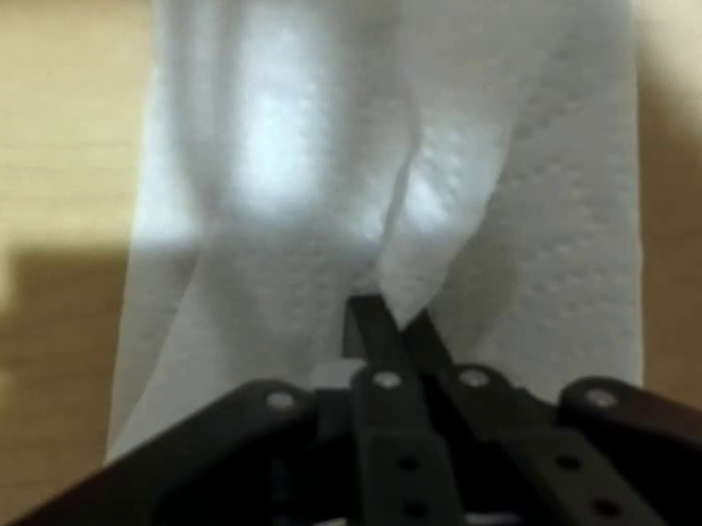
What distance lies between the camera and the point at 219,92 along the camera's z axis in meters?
0.17

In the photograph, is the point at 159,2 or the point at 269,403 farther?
the point at 159,2

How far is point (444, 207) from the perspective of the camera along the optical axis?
163mm

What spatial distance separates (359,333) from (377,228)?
1.11 inches

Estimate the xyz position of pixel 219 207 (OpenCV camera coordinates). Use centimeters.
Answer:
(-3.0, -1.3, 17.3)

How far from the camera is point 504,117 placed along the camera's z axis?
0.17 metres

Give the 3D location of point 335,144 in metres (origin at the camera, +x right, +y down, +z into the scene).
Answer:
(-0.004, -0.026, 0.170)

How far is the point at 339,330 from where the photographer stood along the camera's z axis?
0.563 feet

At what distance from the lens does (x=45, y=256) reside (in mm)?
173

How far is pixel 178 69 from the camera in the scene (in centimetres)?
17.0

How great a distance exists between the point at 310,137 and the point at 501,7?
4.7cm

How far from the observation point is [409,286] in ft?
0.53

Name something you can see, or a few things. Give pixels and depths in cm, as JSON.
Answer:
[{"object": "cloth", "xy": [354, 161], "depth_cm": 17.0}]

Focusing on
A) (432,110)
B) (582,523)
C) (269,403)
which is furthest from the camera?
(432,110)

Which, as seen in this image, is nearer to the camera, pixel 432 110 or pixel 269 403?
pixel 269 403

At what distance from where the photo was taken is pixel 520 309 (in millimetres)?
169

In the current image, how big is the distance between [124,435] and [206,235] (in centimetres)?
5.1

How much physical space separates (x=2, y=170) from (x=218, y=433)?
97 mm
